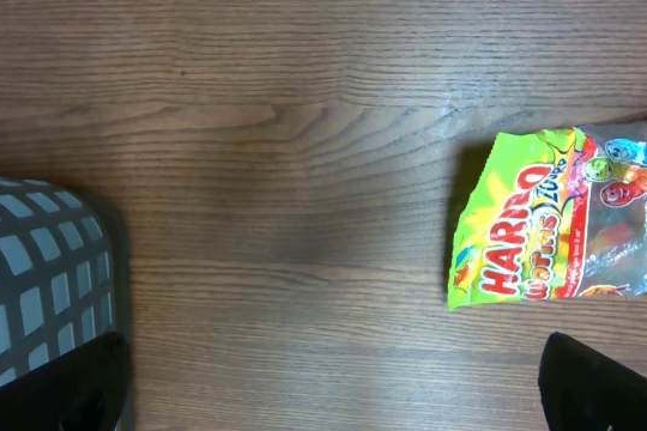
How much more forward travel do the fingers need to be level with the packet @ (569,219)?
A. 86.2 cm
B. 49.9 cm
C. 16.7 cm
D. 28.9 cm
C. 16.7 cm

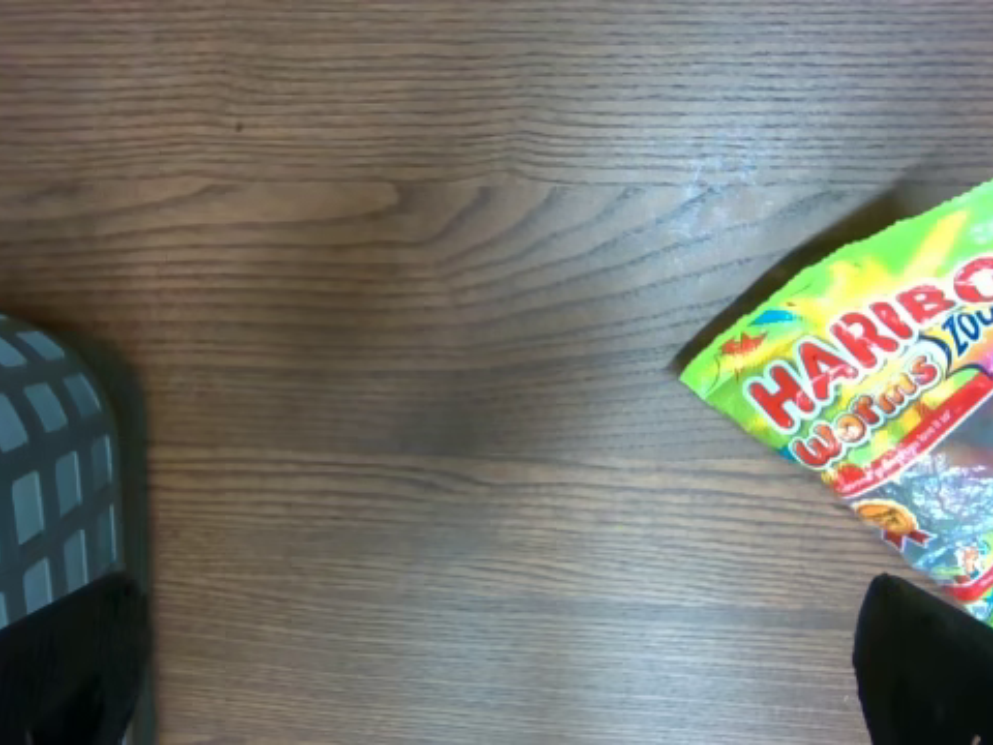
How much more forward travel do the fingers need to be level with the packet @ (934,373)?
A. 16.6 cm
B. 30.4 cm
A. 16.6 cm

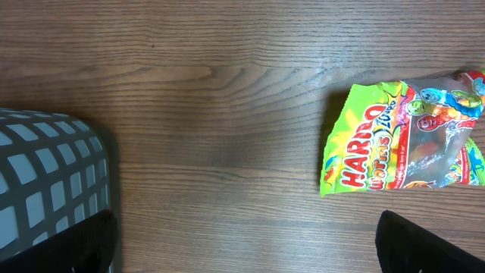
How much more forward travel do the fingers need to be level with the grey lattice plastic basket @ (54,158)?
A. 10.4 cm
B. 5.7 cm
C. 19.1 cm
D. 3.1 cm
A. 10.4 cm

